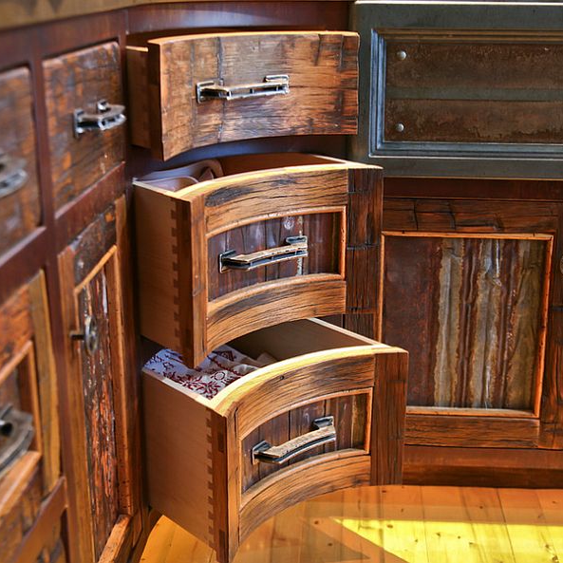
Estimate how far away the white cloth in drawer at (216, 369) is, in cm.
136.8
